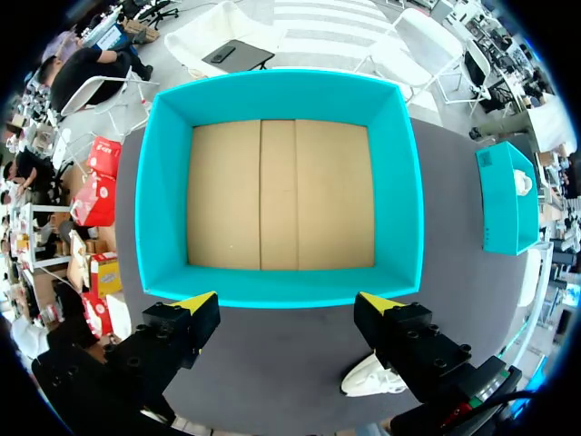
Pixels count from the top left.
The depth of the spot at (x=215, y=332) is 33.7 cm.
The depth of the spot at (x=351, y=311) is 34.0 cm.
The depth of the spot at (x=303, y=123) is 33.0 cm.
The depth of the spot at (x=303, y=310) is 33.9 cm.
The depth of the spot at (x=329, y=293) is 21.8 cm.
